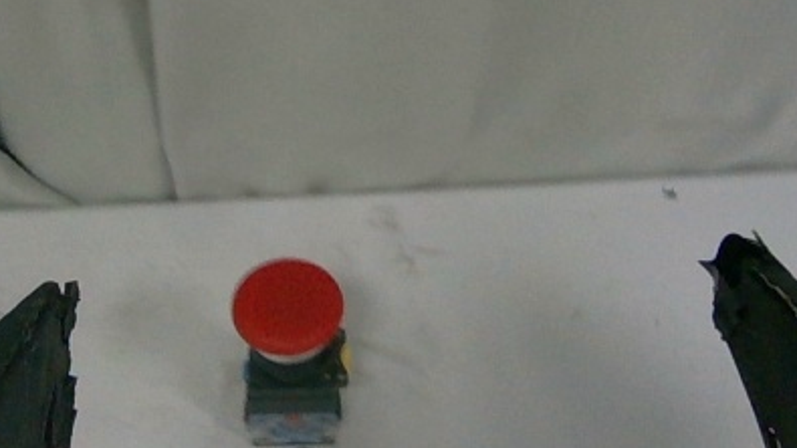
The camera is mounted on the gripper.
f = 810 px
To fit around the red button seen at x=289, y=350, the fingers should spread 0.037 metres.
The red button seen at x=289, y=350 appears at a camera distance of 0.258 metres.
